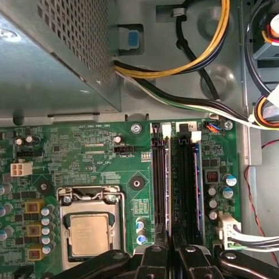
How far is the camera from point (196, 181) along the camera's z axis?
0.165m

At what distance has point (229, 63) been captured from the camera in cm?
19.0

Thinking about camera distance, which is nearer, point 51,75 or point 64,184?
point 51,75

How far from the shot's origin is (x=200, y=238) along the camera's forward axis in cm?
16.0

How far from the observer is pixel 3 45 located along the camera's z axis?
2.58 inches

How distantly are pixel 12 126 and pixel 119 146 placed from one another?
0.090 metres

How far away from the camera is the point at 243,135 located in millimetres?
186

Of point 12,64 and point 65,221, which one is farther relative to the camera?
point 65,221

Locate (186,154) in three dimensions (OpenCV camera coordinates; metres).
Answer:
(0.035, 0.011, 0.170)

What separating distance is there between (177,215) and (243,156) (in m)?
0.073

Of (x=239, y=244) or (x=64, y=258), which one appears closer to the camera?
(x=239, y=244)

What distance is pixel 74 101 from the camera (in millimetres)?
142

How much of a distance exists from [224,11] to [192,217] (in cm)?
13.5

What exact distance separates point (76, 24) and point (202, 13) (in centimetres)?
14.0

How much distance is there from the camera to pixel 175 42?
0.639 ft

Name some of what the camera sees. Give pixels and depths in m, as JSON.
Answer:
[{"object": "processor", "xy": [89, 234], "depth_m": 0.180}]

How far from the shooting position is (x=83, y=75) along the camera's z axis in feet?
0.338

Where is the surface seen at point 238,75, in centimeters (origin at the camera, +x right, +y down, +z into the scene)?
(8.3, -5.4, 18.9)
